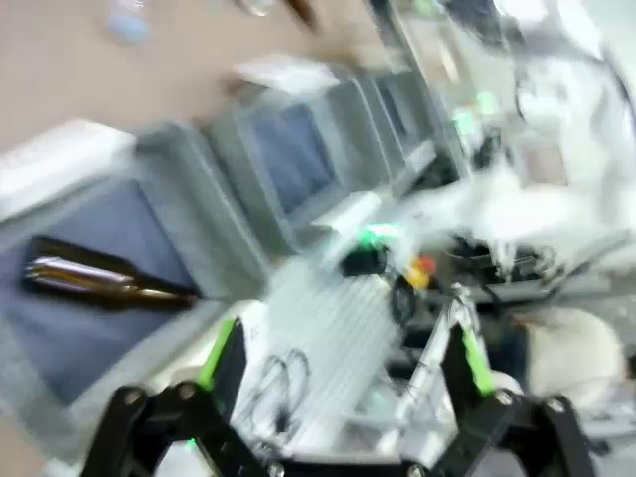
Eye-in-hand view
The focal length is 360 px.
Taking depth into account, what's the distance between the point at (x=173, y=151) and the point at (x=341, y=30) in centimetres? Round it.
roughly 61 cm
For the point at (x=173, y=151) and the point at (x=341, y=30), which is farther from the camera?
the point at (x=341, y=30)
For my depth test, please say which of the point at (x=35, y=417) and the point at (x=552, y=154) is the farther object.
the point at (x=552, y=154)
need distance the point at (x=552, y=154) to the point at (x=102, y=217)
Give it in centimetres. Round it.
roughly 264 cm
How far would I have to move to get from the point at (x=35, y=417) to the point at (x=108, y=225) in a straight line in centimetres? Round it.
roughly 22 cm
